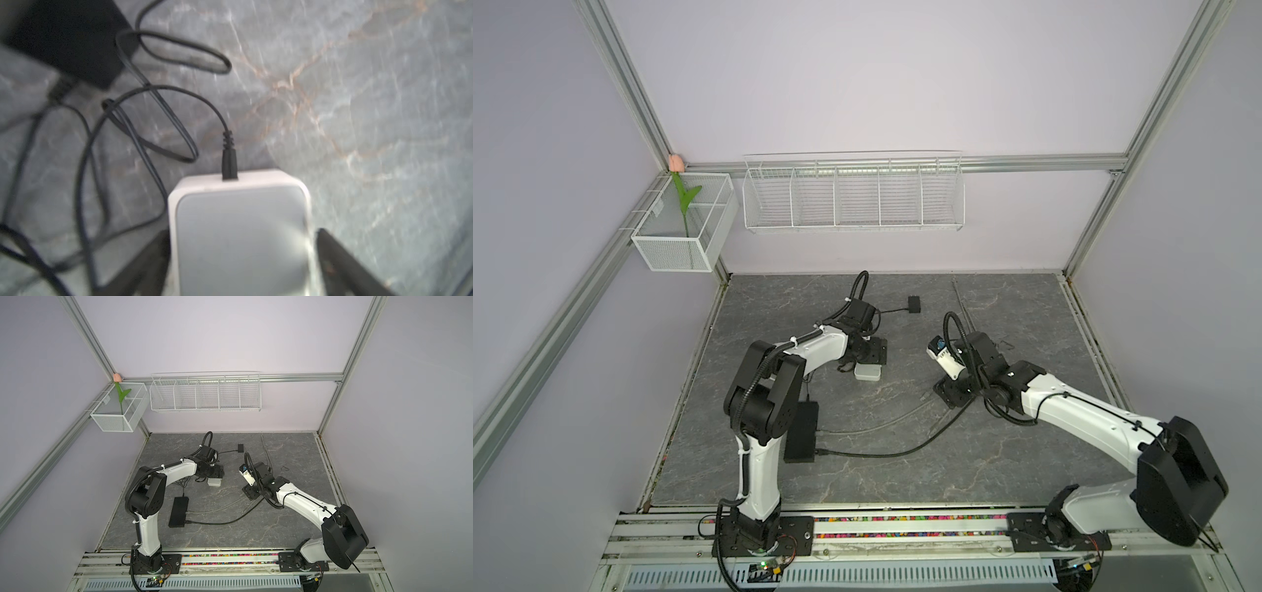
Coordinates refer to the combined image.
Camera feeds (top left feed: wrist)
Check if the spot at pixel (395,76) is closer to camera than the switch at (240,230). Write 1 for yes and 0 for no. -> 0
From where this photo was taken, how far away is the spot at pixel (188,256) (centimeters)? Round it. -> 8
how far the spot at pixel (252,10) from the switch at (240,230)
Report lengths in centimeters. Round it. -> 12
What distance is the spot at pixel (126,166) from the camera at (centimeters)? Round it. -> 9
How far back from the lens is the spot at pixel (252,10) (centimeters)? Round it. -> 10
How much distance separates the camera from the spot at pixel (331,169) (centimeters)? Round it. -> 12
